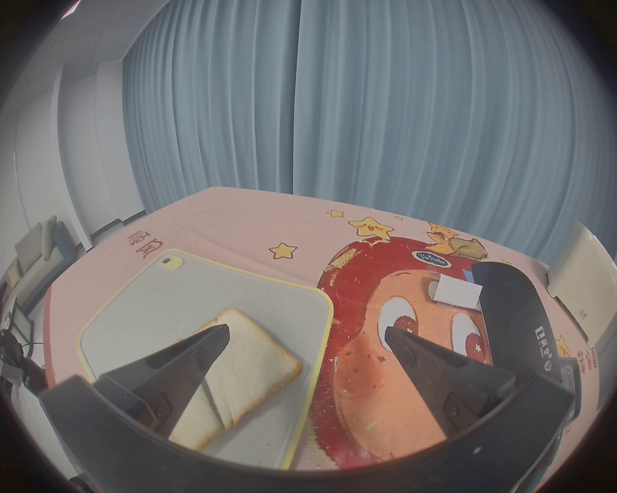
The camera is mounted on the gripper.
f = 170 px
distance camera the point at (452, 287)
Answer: around 13.8 cm
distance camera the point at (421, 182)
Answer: around 65.8 cm
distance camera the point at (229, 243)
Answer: around 23.7 cm
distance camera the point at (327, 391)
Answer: around 9.3 cm
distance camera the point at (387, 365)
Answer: around 10.6 cm
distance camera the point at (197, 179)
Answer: around 126.1 cm
